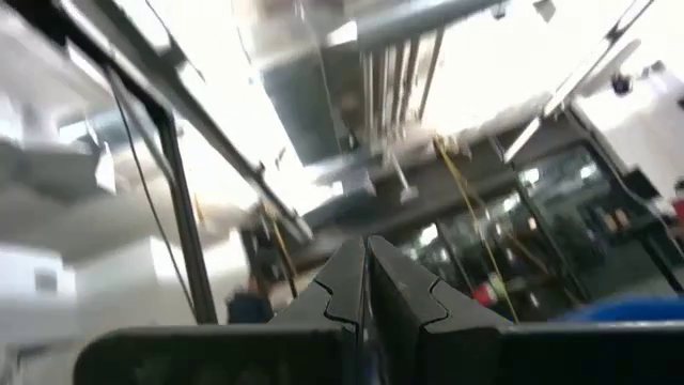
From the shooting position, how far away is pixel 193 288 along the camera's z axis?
0.815 metres

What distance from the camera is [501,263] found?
4.546m

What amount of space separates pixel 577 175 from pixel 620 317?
16.527 ft

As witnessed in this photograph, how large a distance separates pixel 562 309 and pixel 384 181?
282.6cm

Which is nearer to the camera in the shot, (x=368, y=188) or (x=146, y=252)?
(x=146, y=252)

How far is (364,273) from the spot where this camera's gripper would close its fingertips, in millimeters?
23

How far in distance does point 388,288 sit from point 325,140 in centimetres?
362.9

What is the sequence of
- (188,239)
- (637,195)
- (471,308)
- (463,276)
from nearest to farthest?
(471,308) < (188,239) < (637,195) < (463,276)

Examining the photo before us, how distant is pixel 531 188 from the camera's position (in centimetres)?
480.3

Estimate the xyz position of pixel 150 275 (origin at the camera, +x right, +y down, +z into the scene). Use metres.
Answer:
(-2.080, 0.922, 3.776)

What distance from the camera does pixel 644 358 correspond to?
36mm

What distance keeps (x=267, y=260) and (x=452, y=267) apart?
3.042 m

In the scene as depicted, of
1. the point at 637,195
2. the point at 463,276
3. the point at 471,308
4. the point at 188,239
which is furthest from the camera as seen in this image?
the point at 463,276

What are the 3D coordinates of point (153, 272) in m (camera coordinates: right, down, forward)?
(-2.057, 0.892, 3.800)

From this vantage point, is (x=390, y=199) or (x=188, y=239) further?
(x=390, y=199)

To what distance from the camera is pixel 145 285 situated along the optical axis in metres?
3.716

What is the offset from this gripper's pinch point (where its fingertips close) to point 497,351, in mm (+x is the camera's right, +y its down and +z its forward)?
(6, -2, -73)

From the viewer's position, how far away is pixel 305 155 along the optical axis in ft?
12.312

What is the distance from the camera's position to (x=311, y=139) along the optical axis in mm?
3555

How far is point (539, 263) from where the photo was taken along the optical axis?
4.448m

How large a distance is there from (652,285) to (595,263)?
23.40 inches

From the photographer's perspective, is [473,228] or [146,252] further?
[473,228]

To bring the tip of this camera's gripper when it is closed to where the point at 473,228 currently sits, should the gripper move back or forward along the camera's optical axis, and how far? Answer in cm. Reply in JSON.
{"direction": "forward", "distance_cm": 467.6}

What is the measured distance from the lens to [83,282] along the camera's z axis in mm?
3604

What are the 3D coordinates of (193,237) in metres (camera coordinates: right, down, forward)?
(-0.367, 0.118, 0.869)

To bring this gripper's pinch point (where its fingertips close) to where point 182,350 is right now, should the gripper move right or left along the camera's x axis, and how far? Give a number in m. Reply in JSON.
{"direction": "left", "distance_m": 0.027}

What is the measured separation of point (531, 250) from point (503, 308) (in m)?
0.898
